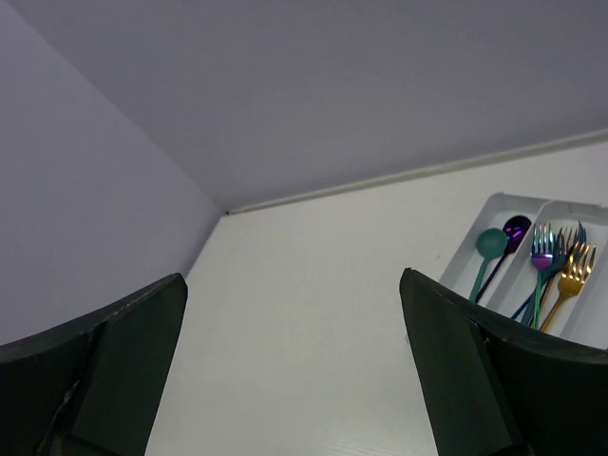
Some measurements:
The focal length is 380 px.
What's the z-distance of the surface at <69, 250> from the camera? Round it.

0.77 metres

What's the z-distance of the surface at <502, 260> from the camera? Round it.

0.51 metres

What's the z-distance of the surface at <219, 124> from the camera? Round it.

0.84 metres

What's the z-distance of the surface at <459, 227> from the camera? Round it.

0.60 metres

